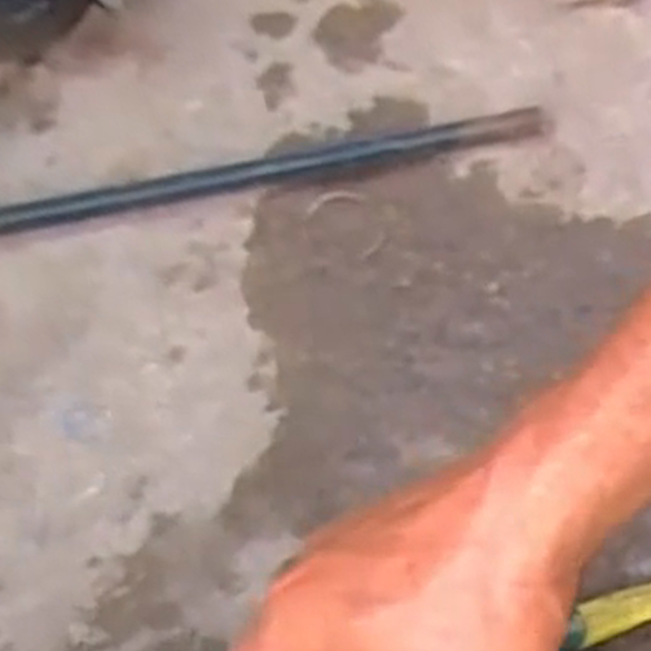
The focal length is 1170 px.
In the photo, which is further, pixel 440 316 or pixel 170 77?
pixel 170 77

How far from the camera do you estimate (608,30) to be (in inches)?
26.14

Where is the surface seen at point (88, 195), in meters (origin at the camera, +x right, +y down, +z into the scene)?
(-0.117, -0.063, 0.618)

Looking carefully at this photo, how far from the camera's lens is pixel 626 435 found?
0.979 ft

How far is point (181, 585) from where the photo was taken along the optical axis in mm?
526

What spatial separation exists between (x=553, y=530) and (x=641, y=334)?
0.058 m

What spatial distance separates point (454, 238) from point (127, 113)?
193 millimetres

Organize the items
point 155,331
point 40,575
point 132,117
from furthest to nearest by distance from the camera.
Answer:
point 132,117 → point 155,331 → point 40,575

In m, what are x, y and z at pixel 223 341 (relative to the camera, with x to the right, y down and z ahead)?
(-0.050, 0.009, 0.590)

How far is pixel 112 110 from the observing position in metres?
0.667

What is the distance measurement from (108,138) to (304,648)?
1.262ft

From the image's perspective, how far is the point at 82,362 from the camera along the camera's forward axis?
590 millimetres

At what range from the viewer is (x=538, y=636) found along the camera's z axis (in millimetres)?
315

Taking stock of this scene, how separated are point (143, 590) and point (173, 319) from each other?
0.460 feet

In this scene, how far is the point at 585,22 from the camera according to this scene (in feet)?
2.192

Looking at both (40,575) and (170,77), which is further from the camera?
(170,77)

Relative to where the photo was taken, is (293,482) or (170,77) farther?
(170,77)

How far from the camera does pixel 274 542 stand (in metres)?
0.532

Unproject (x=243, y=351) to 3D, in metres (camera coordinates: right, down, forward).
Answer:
(-0.040, 0.014, 0.585)

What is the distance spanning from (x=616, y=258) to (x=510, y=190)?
6.9 cm

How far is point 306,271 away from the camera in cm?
60.5

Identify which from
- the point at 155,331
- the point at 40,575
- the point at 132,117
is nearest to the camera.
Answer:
the point at 40,575

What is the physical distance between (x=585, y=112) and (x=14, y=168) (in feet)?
0.989
